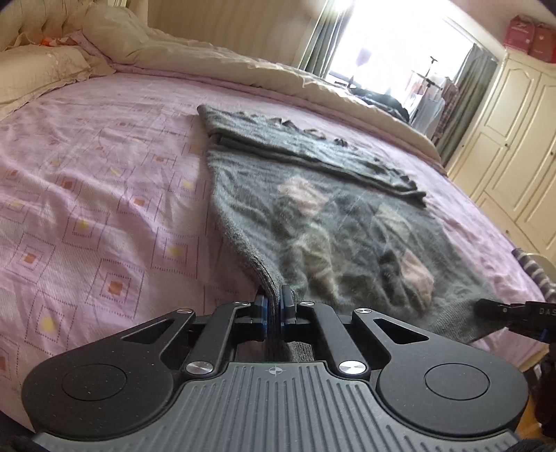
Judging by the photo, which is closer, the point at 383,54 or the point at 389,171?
the point at 389,171

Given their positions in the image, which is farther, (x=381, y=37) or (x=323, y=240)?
(x=381, y=37)

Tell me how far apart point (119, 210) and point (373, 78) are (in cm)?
283.0

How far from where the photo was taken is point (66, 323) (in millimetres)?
110

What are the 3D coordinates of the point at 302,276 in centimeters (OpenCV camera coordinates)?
(2.2, 3.5, 20.0)

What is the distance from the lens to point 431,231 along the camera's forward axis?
348 millimetres

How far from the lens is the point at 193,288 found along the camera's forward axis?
16.1 centimetres

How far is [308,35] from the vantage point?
5.593 ft

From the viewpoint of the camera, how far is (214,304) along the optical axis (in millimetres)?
157

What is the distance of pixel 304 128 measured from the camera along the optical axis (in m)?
0.558

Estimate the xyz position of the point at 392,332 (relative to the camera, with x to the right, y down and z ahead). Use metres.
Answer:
(0.043, 0.037, 0.082)

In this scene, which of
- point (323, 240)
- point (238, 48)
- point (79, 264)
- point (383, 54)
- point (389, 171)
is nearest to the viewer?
point (79, 264)

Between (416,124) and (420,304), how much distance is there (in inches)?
98.36

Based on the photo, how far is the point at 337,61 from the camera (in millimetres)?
2247

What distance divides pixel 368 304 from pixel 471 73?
328.7 centimetres

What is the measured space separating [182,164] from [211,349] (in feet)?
0.779

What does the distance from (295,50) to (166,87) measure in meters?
1.775

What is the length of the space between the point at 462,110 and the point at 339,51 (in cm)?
154.8

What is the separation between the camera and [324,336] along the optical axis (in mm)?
76

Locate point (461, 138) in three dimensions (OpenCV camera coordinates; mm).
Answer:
(2182, -1092, 2296)

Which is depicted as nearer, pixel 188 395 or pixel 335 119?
pixel 188 395

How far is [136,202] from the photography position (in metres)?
0.195

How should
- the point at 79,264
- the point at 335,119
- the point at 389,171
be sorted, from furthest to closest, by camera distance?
1. the point at 335,119
2. the point at 389,171
3. the point at 79,264
